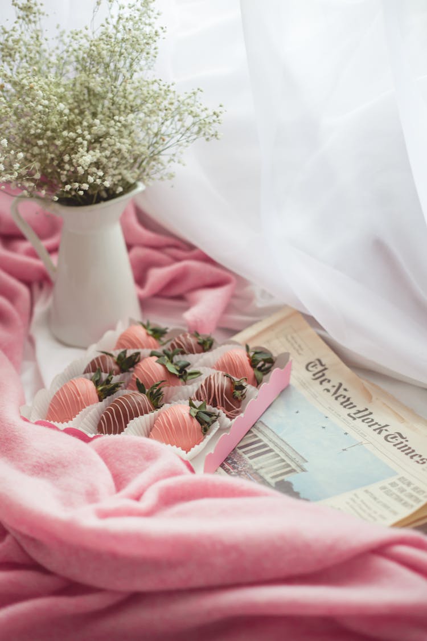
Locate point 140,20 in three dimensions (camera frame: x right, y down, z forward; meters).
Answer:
(-0.09, -0.38, 0.79)

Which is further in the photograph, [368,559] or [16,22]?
[16,22]

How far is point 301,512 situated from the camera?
53 centimetres

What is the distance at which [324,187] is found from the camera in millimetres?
872

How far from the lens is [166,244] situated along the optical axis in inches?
44.8

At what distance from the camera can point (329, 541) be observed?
19.3 inches

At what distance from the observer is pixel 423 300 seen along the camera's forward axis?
2.71 feet

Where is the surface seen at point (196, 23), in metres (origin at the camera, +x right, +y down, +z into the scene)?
(-0.03, -0.45, 0.94)

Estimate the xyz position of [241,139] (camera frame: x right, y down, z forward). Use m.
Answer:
(0.04, -0.28, 0.97)

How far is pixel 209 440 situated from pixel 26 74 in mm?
495

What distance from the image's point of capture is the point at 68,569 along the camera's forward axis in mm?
524

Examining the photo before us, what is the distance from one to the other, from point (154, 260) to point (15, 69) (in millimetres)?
383

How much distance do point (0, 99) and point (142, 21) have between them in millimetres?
209

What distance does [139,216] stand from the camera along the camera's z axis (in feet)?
3.88

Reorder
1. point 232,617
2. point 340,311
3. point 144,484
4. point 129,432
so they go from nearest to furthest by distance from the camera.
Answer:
1. point 232,617
2. point 144,484
3. point 129,432
4. point 340,311

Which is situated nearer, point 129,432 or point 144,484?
point 144,484

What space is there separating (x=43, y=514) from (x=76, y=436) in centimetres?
18

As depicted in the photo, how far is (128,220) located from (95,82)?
364 millimetres

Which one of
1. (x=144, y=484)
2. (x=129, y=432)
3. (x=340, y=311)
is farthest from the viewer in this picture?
(x=340, y=311)

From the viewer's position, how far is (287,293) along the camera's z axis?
36.3 inches

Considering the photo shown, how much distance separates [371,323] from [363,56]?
0.35 meters

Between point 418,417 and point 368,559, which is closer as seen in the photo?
point 368,559

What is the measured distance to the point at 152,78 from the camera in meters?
0.93
